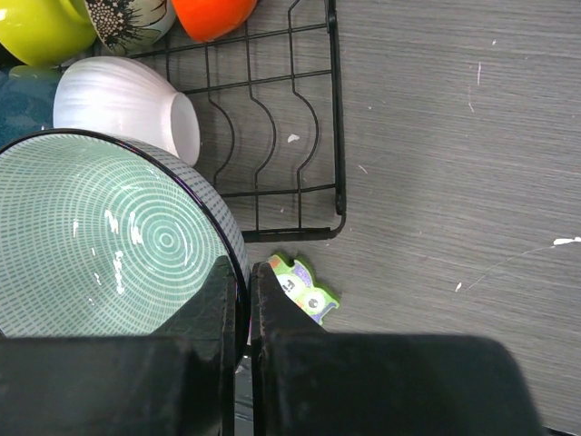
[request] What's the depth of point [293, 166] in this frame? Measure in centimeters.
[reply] approximately 34.3cm
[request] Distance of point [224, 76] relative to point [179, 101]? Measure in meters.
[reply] approximately 0.087m
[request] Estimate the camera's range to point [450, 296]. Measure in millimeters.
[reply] approximately 335mm
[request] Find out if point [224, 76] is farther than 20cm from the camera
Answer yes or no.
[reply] yes
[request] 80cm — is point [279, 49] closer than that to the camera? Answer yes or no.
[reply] yes
